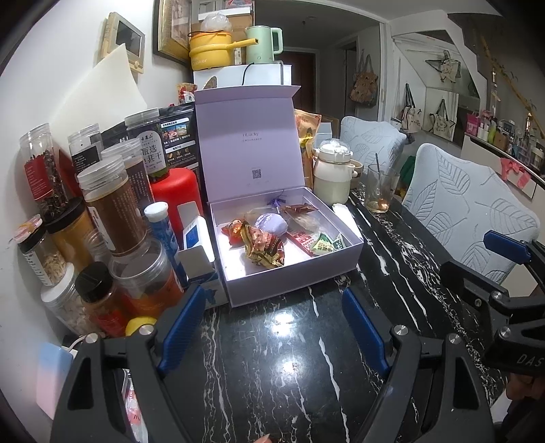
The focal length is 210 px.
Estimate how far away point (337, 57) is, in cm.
235.3
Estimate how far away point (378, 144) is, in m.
0.698
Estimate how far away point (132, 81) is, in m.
0.368
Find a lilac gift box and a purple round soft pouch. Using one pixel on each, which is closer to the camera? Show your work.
Lilac gift box: at (293, 284), depth ≈ 30.3 cm
Purple round soft pouch: at (271, 223), depth ≈ 38.7 cm
Depths: 30.3 < 38.7
Closer to the camera: lilac gift box
